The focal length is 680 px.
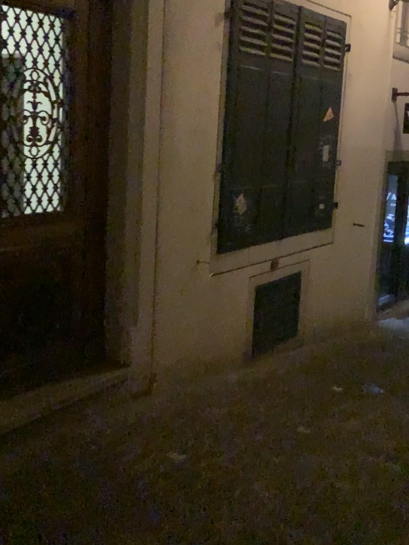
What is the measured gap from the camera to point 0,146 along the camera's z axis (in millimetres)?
3585

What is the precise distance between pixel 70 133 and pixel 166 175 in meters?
0.75

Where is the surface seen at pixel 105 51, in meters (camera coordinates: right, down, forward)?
(-0.61, -1.37, 4.11)

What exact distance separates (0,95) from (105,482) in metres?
2.05

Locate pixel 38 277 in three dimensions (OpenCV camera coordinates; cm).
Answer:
(-99, 3, 405)

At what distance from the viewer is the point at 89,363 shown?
4.46 meters

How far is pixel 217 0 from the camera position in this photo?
474cm

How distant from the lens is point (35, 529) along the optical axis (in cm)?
294

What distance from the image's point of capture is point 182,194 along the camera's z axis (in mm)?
4713

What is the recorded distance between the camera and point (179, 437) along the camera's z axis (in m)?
4.05

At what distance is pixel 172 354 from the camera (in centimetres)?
495

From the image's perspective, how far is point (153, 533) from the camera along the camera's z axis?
3029mm

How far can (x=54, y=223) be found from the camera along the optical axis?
411 centimetres

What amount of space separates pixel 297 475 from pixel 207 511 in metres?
0.68

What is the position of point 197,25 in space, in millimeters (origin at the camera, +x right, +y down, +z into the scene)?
(-44, -1716, 4603)
